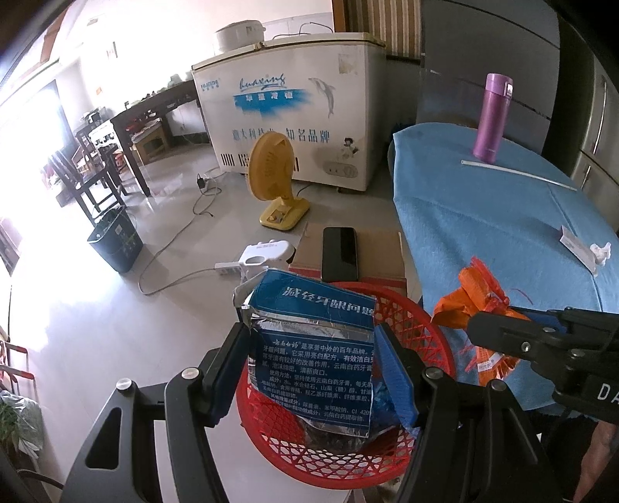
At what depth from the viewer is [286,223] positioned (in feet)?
3.68

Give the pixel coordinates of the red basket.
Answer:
(437, 348)

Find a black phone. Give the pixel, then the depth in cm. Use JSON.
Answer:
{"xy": [340, 253], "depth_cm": 47.4}

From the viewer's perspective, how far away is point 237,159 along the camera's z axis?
1392mm

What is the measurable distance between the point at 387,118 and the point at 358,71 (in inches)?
20.21

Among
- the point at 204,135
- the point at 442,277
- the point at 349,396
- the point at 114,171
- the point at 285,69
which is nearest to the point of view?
the point at 349,396

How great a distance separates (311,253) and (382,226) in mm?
736

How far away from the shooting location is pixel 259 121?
1.09 m

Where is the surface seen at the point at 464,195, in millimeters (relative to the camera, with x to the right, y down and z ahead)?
(243, -106, 301)

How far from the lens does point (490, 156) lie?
0.34m

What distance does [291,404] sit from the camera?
0.331 ft

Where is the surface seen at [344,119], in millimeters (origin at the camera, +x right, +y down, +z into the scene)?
(163, -643, 912)

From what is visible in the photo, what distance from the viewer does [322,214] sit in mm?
1194

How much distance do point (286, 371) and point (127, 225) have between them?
4.574ft

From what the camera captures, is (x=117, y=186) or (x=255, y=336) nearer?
(x=255, y=336)

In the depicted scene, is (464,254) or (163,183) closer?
(464,254)

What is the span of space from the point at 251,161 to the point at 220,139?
666mm

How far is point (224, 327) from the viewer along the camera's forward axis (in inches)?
33.68

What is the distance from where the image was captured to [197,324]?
0.87 meters

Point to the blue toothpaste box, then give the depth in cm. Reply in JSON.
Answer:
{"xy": [313, 348], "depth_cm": 10.4}
